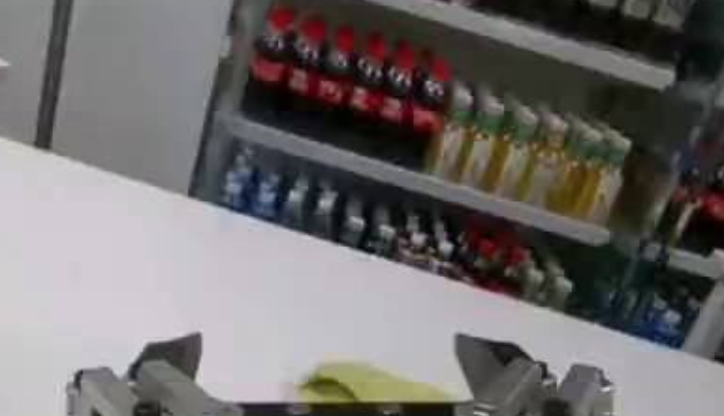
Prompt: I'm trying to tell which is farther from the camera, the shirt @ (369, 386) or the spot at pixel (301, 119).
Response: The spot at pixel (301, 119).

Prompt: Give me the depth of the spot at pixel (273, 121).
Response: 1.39 m.

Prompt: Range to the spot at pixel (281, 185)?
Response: 1.54 m.

